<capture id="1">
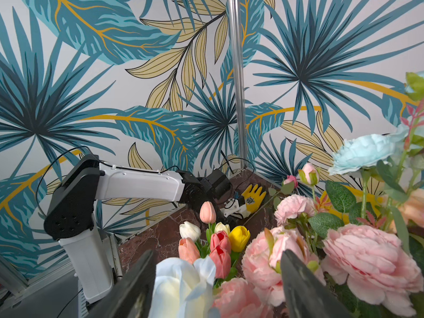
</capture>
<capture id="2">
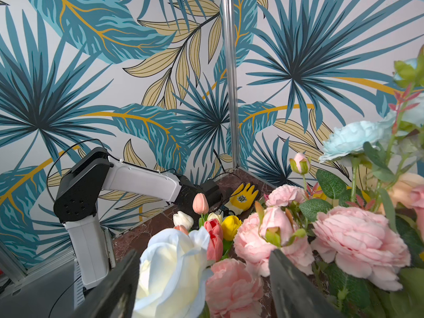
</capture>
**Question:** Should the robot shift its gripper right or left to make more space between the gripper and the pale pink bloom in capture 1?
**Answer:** Left

